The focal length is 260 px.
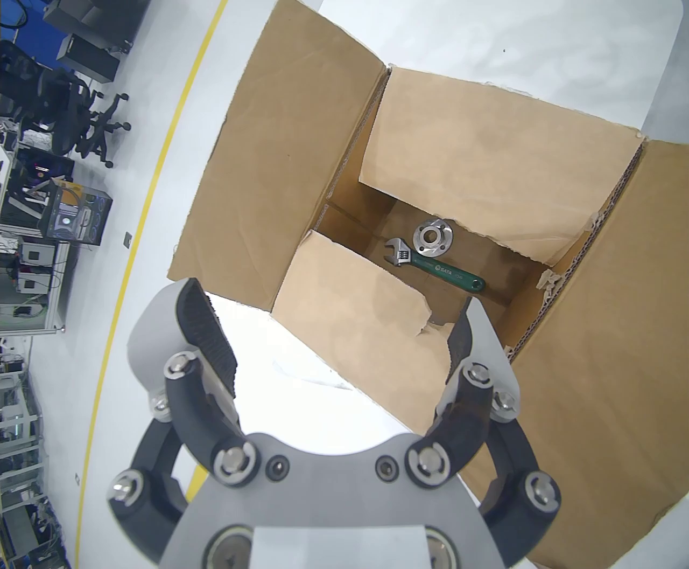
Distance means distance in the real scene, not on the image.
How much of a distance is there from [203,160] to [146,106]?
1.081 m

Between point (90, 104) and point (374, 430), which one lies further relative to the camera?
point (90, 104)

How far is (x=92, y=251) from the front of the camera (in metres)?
2.266

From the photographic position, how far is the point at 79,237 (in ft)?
6.850

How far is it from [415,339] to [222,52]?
7.460 ft

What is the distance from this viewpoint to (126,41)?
226.8cm

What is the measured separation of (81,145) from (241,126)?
2954mm

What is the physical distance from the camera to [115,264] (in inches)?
80.41

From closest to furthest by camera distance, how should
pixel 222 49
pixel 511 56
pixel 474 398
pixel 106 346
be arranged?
pixel 474 398 → pixel 511 56 → pixel 222 49 → pixel 106 346

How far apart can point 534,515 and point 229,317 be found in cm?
58.9

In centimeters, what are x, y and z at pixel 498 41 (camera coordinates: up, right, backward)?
(36.6, 24.6, -35.2)

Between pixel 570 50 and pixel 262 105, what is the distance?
426 mm

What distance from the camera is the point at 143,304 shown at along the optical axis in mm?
1817

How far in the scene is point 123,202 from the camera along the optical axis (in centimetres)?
204.8

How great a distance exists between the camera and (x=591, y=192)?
0.186 meters

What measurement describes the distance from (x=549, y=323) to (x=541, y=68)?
37.3 centimetres

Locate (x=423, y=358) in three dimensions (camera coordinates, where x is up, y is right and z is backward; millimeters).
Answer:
(-65, 81, -232)

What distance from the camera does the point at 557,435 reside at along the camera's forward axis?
19.4cm

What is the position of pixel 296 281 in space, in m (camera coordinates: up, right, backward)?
(0.005, -0.045, -0.305)

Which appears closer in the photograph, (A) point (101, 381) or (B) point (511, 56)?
(B) point (511, 56)

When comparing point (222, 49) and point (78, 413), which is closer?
point (222, 49)

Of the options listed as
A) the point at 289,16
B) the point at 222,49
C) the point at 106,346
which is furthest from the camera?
the point at 106,346

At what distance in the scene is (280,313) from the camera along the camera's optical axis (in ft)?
1.040
